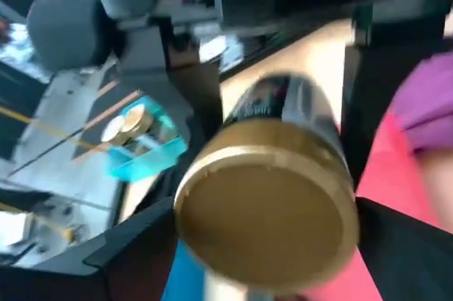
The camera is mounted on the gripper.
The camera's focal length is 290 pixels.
Current distance from fingertips to the lid at x=263, y=210?
26 millimetres
